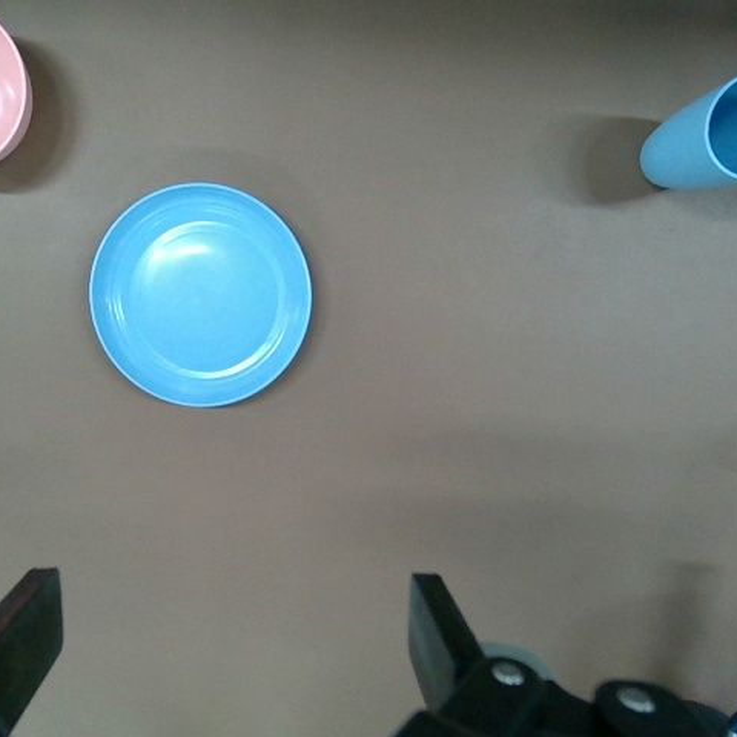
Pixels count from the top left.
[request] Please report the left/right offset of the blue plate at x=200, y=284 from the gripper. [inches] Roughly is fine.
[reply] left by 2
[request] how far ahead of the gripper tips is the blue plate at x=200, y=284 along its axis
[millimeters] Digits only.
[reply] 399
